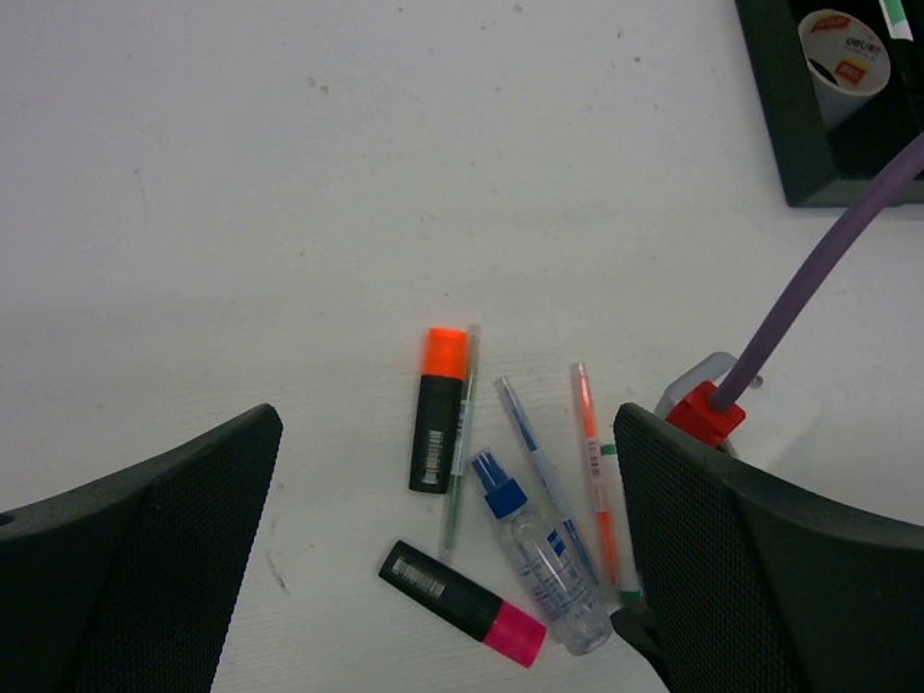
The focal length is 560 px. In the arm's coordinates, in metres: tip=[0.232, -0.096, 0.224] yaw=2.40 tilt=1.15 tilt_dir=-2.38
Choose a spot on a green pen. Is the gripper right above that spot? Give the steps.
Green pen: at (456, 475)
Where the gripper would land: (403, 491)
Gap right in the picture: about 0.032 m
Gap up in the picture: about 0.009 m
Picture right, in the arm's axes = (cos(yaw), sin(yaw)) = (cos(2.40), sin(2.40)) = (-0.737, 0.675)
Picture up, in the arm's axes = (-sin(yaw), cos(yaw)) = (-0.675, -0.737)
Move = gap right * picture right + gap up * picture up = 0.032 * (-0.737, 0.675) + 0.009 * (-0.675, -0.737) = (-0.030, 0.015) m
Goal = tip + move = (0.232, -0.096) + (-0.030, 0.015) = (0.202, -0.081) m
Length of the move = sqrt((-0.030)^2 + 0.015^2) = 0.034 m
Lined up (within 0.02 m)? 0.034 >= 0.02, so no
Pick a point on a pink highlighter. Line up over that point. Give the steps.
Pink highlighter: at (488, 620)
Where the gripper would land: (403, 491)
Gap right in the picture: about 0.050 m
Gap up in the picture: about -0.072 m
Picture right, in the arm's axes = (cos(yaw), sin(yaw)) = (cos(2.40), sin(2.40)) = (-0.737, 0.675)
Picture up, in the arm's axes = (-sin(yaw), cos(yaw)) = (-0.675, -0.737)
Move = gap right * picture right + gap up * picture up = 0.050 * (-0.737, 0.675) + (-0.072) * (-0.675, -0.737) = (0.012, 0.087) m
Goal = tip + move = (0.232, -0.096) + (0.012, 0.087) = (0.244, -0.009) m
Length of the move = sqrt(0.012^2 + 0.087^2) = 0.088 m
Lined up before the move (within 0.02 m)? 0.088 >= 0.02, so no
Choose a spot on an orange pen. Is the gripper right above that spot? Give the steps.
Orange pen: at (579, 374)
Where the gripper would land: (403, 491)
Gap right in the picture: about 0.117 m
Gap up in the picture: about 0.078 m
Picture right, in the arm's axes = (cos(yaw), sin(yaw)) = (cos(2.40), sin(2.40)) = (-0.737, 0.675)
Picture up, in the arm's axes = (-sin(yaw), cos(yaw)) = (-0.675, -0.737)
Move = gap right * picture right + gap up * picture up = 0.117 * (-0.737, 0.675) + 0.078 * (-0.675, -0.737) = (-0.139, 0.021) m
Goal = tip + move = (0.232, -0.096) + (-0.139, 0.021) = (0.093, -0.075) m
Length of the move = sqrt((-0.139)^2 + 0.021^2) = 0.141 m
Lined up (within 0.02 m)? 0.141 >= 0.02, so no
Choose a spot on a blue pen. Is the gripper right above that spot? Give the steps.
Blue pen: at (508, 396)
Where the gripper would land: (403, 491)
Gap right in the picture: about 0.067 m
Gap up in the picture: about 0.061 m
Picture right, in the arm's axes = (cos(yaw), sin(yaw)) = (cos(2.40), sin(2.40)) = (-0.737, 0.675)
Picture up, in the arm's axes = (-sin(yaw), cos(yaw)) = (-0.675, -0.737)
Move = gap right * picture right + gap up * picture up = 0.067 * (-0.737, 0.675) + 0.061 * (-0.675, -0.737) = (-0.091, 0.000) m
Goal = tip + move = (0.232, -0.096) + (-0.091, 0.000) = (0.141, -0.096) m
Length of the move = sqrt((-0.091)^2 + 0.000^2) = 0.091 m
Lined up (within 0.02 m)? 0.091 >= 0.02, so no
